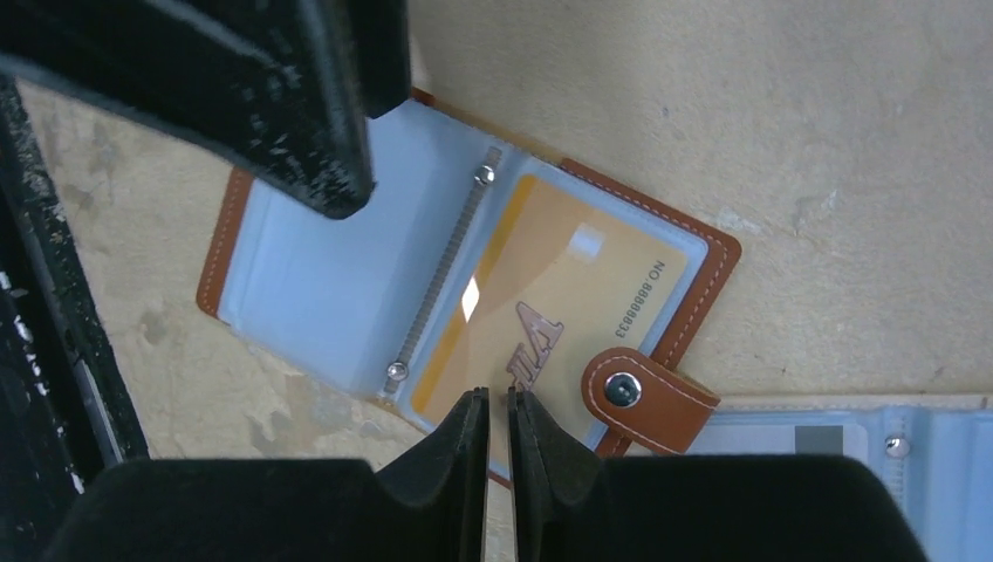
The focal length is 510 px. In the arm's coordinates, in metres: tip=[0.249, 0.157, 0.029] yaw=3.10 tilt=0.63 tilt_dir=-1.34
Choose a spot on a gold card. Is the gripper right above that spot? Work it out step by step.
Gold card: at (570, 287)
Where the gripper would land: (506, 364)
Error right in the picture ≈ 0.019 m
Error up in the picture ≈ 0.025 m
Picture right, in the arm's axes = (cos(yaw), sin(yaw)) = (cos(3.10), sin(3.10)) = (-0.999, 0.042)
Picture up, in the arm's axes = (-sin(yaw), cos(yaw)) = (-0.042, -0.999)
Move = error right × picture right + error up × picture up = 0.019 × (-0.999, 0.042) + 0.025 × (-0.042, -0.999) = (-0.020, -0.024) m
Goal = tip + move = (0.249, 0.157) + (-0.020, -0.024) = (0.229, 0.133) m
Distance to move = √((-0.020)² + (-0.024)²) = 0.031 m
Lined up (within 0.02 m)? 0.031 ≥ 0.02, so no
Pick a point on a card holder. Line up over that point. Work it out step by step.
Card holder: at (340, 292)
Where the gripper would land: (506, 364)
Error right in the picture ≈ -0.055 m
Error up in the picture ≈ 0.021 m
Picture right, in the arm's axes = (cos(yaw), sin(yaw)) = (cos(3.10), sin(3.10)) = (-0.999, 0.042)
Picture up, in the arm's axes = (-sin(yaw), cos(yaw)) = (-0.042, -0.999)
Move = error right × picture right + error up × picture up = -0.055 × (-0.999, 0.042) + 0.021 × (-0.042, -0.999) = (0.054, -0.023) m
Goal = tip + move = (0.249, 0.157) + (0.054, -0.023) = (0.303, 0.134) m
Distance to move = √(0.054² + (-0.023)²) = 0.059 m
Already lined up (within 0.02 m)? 0.059 ≥ 0.02, so no
